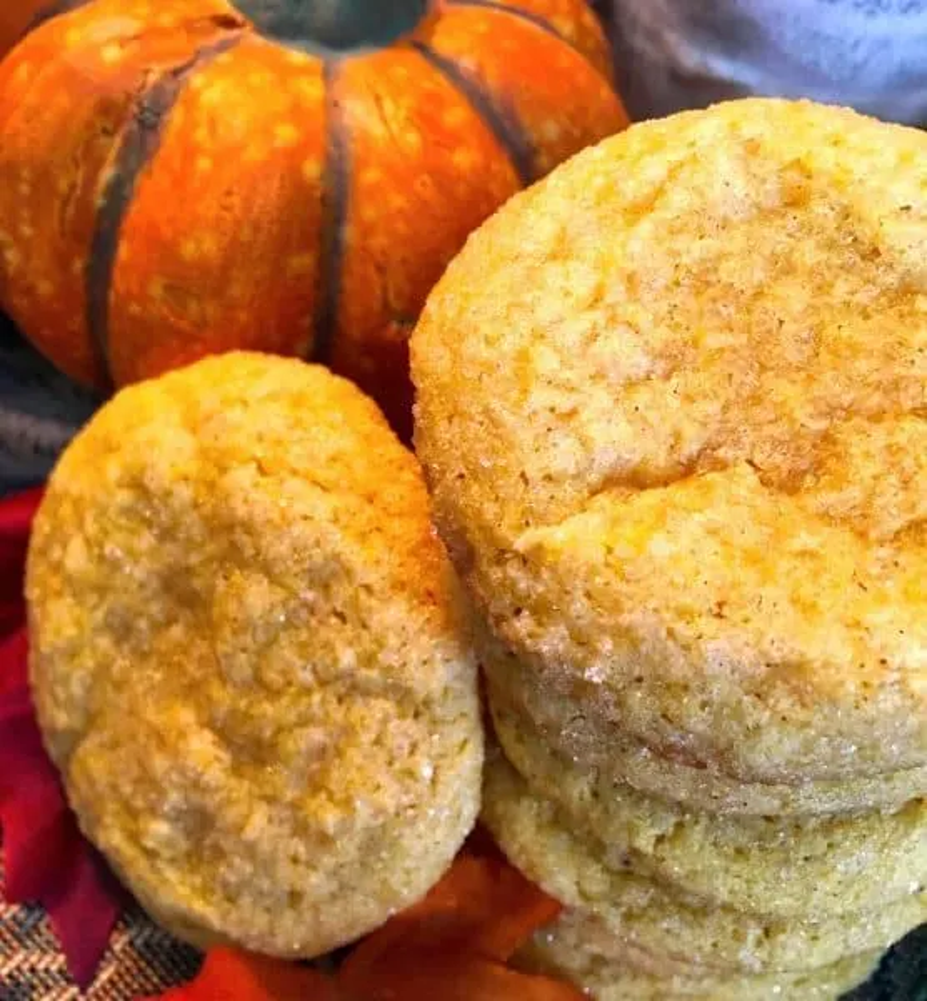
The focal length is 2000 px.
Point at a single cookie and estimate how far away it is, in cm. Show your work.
Pixel: (252, 654)
Endpoints: (192, 369), (312, 955)
Apparent size = sqrt((312 - 192)**2 + (955 - 369)**2) = 598 px
Actual size ~ 7.3 cm
Depth = focal length * actual size / apparent size = 2000 * 7.3 / 598 = 24.4 cm
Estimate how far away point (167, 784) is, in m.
0.25
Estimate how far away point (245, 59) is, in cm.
25.6
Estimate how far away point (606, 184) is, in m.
0.23
